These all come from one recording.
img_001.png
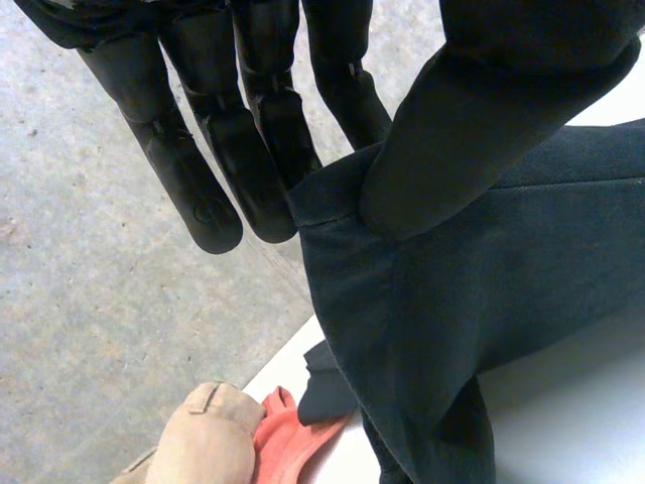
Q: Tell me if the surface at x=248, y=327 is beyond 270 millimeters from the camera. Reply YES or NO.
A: YES
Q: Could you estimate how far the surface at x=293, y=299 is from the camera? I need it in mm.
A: about 684 millimeters
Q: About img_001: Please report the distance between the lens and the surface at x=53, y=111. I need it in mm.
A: about 561 millimeters
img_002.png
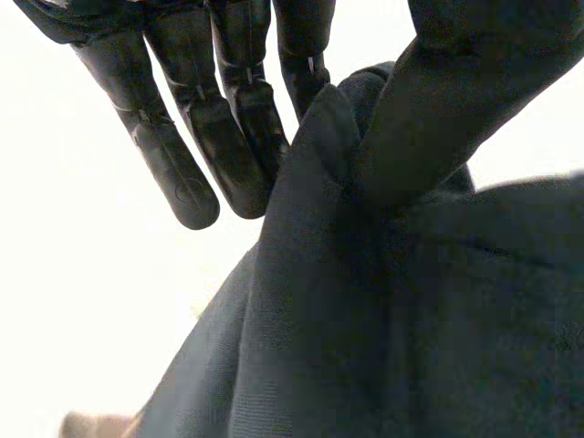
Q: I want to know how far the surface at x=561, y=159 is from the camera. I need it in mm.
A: about 559 millimeters
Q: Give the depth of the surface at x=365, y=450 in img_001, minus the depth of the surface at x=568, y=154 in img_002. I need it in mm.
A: -222 millimeters
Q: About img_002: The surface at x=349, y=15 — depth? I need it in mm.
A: about 552 millimeters
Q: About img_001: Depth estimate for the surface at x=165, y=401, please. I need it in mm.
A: about 607 millimeters
